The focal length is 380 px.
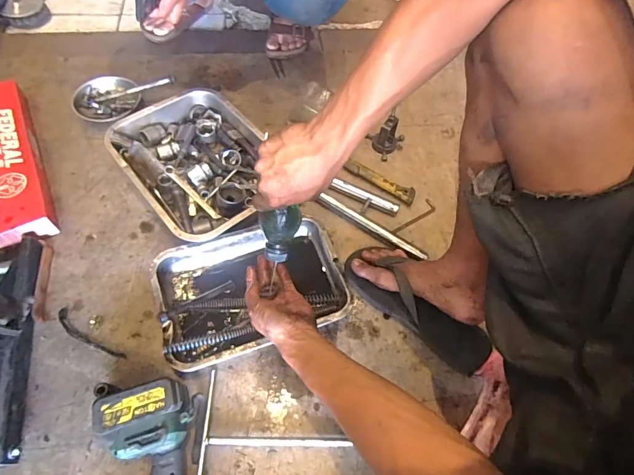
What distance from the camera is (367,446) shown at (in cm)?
33.8

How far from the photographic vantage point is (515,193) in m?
0.33

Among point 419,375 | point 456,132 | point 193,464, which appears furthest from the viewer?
point 456,132

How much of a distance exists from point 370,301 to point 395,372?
12.4cm

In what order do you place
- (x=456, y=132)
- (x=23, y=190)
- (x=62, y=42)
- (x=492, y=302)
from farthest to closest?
(x=62, y=42) > (x=456, y=132) > (x=23, y=190) > (x=492, y=302)

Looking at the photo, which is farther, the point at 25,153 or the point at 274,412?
the point at 25,153

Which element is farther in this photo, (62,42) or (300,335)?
(62,42)

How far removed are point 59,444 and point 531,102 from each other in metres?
0.71

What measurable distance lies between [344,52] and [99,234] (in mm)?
805

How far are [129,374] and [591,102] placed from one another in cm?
66.5

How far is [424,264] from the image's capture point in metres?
0.62

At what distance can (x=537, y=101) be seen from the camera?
0.894 feet

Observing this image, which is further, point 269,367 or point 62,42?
point 62,42

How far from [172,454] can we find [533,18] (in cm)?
60.4

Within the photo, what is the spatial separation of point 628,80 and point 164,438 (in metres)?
0.60

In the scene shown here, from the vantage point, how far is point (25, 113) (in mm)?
858

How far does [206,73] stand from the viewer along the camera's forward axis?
3.303ft

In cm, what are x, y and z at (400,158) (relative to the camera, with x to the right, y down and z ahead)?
(18.9, -17.9, 86.7)

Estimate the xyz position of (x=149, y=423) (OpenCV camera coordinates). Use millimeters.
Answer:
(-219, 244, 500)

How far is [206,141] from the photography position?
83.4cm

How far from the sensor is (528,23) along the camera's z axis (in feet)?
0.84

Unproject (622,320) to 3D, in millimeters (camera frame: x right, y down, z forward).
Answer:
(253, 68, 316)

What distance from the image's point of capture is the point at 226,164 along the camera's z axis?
2.571 feet
